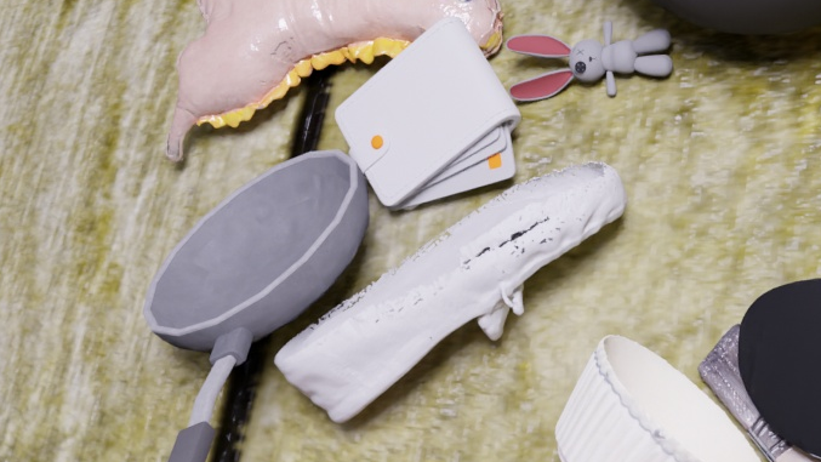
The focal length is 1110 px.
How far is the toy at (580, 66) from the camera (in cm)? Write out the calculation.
Edge pixels: (507, 47), (670, 35)
True size ≈ 11.0 cm
Size in the image = √((670 − 507)² + (47 − 35)²) = 163 px
Depth = focal length × true size / size in the image = 1110 × 11.0 / 163 = 74.9 cm
